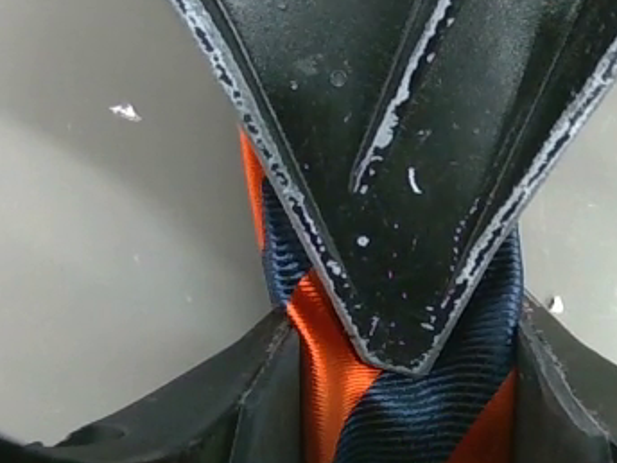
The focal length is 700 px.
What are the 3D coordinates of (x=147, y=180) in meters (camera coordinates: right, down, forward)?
(-0.036, -0.012, 0.164)

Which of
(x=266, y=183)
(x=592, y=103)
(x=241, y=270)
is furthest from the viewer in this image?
(x=241, y=270)

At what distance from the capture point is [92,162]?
0.545 feet

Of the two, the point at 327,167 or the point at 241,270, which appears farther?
the point at 241,270

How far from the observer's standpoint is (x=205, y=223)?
0.531ft

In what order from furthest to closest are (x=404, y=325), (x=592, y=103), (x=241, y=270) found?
(x=241, y=270) > (x=404, y=325) > (x=592, y=103)

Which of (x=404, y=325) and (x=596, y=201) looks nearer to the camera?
(x=404, y=325)

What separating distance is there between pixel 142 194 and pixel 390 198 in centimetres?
7.7

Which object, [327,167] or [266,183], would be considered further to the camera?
[266,183]

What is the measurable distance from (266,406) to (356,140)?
1.55 inches

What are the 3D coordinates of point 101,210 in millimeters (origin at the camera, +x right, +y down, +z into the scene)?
(-46, -5, 165)

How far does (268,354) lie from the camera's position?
0.108 m

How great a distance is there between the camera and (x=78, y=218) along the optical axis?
0.165 m

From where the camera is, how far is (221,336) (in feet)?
0.523

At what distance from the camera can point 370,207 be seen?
0.106 metres

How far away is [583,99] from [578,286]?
0.074m

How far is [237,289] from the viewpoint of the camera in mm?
160

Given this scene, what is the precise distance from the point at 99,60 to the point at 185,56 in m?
0.020

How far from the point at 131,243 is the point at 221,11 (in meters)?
0.082

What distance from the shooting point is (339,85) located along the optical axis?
98 millimetres

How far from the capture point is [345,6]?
0.093 m

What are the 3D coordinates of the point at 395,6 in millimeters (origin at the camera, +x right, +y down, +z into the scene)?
(12, -30, 93)

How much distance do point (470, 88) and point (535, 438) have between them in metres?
0.056
